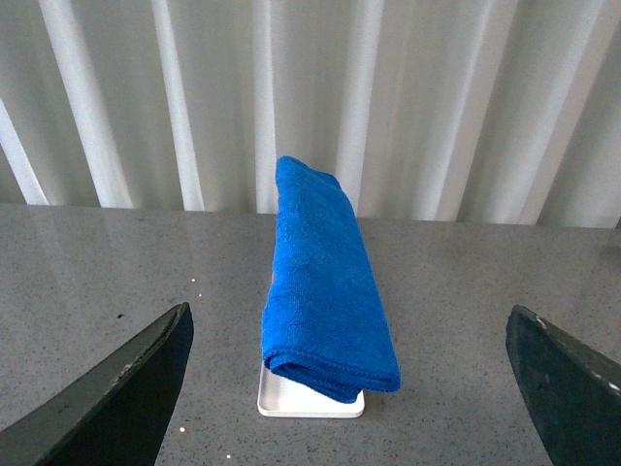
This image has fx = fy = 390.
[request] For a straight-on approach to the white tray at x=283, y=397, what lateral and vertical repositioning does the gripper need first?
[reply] 1.4 in left, 10.4 in down
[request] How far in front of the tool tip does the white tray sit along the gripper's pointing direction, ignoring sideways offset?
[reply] 7.1 in
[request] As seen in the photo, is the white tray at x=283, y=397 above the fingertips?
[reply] no
